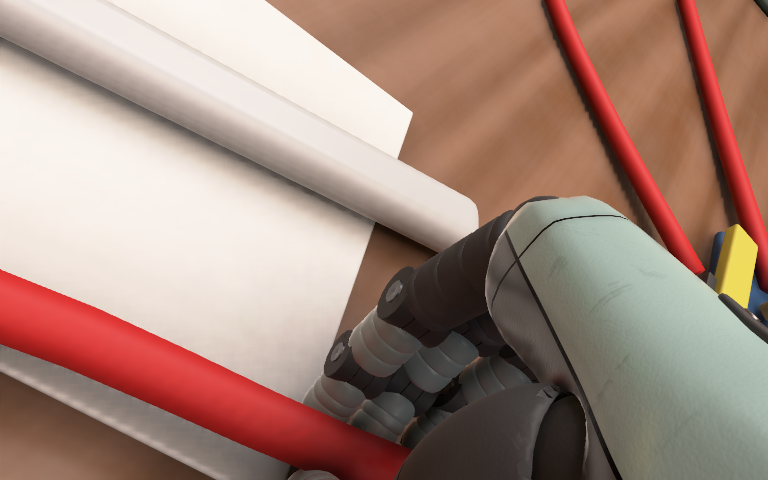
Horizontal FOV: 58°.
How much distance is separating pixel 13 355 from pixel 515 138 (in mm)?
253

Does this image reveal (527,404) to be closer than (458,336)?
Yes

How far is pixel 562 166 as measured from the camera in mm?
364

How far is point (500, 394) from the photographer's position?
10.5 cm

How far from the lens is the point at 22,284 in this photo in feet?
0.505

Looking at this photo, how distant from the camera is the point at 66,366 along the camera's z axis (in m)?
0.156

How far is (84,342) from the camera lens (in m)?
0.155

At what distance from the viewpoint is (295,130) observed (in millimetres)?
230

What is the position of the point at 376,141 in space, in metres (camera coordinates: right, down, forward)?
(-0.003, -0.040, 0.281)

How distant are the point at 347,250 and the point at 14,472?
122 millimetres

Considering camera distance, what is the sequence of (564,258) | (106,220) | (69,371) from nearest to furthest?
(564,258)
(69,371)
(106,220)

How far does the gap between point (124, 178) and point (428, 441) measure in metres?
0.137

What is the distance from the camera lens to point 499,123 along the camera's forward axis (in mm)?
347

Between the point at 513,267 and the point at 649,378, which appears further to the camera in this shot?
the point at 513,267

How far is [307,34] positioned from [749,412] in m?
0.246

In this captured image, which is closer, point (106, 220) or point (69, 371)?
point (69, 371)

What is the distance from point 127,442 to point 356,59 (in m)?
0.191

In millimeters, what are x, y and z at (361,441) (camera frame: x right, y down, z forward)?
(-6, 53, 181)

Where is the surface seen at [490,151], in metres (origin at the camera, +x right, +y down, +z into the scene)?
(0.051, -0.042, 0.331)

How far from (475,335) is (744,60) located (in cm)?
59.7

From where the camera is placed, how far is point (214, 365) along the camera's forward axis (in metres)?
0.169

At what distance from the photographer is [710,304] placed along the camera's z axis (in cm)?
10.2

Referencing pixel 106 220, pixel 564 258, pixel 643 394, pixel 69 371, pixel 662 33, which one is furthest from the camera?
pixel 662 33
